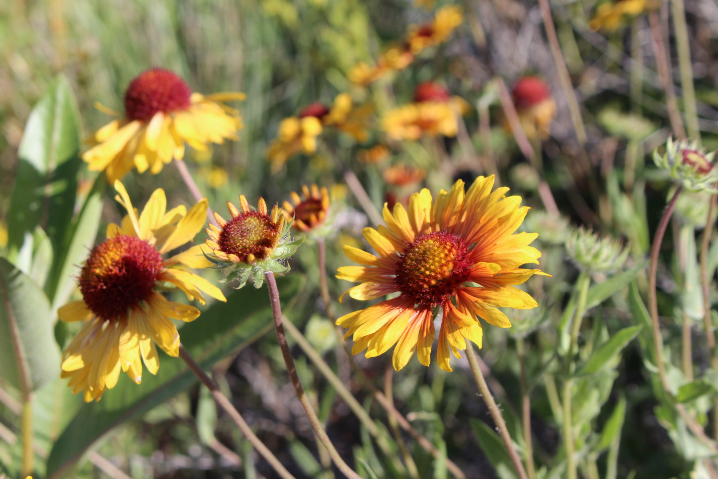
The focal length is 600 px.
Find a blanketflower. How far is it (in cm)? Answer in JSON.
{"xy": [135, 295], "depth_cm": 18.4}
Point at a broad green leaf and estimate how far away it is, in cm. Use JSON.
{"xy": [173, 371], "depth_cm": 21.4}
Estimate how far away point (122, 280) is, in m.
0.181
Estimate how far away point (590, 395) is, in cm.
20.3
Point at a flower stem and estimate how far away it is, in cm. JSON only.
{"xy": [653, 287], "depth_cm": 18.4}
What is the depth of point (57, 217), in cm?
25.0
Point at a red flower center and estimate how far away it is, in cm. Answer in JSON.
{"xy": [119, 276], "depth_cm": 17.9}
